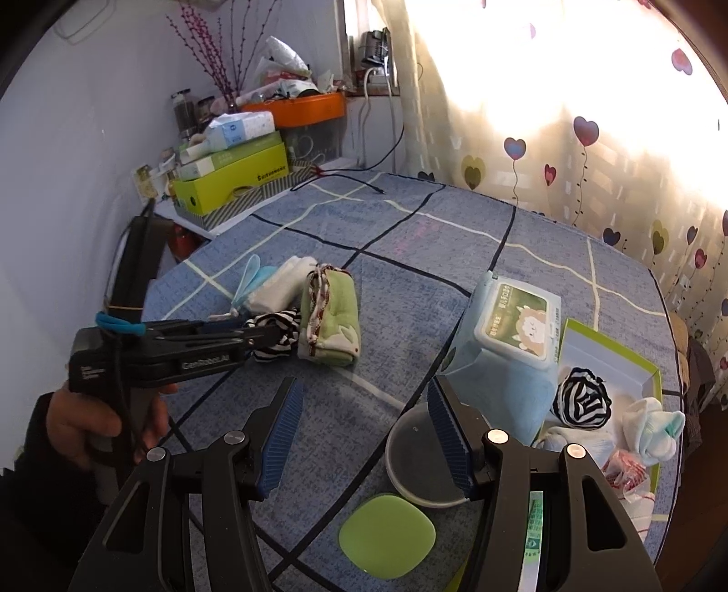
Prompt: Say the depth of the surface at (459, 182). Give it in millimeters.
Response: It's about 552 millimeters away.

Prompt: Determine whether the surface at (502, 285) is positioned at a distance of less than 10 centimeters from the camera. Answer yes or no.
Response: No

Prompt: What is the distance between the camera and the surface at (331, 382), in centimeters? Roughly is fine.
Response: About 25 centimeters.

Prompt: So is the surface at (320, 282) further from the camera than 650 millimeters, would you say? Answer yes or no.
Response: No

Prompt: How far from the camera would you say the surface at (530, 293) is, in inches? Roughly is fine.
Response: Close to 9 inches.

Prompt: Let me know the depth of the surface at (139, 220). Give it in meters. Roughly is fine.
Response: Close to 0.12 meters.

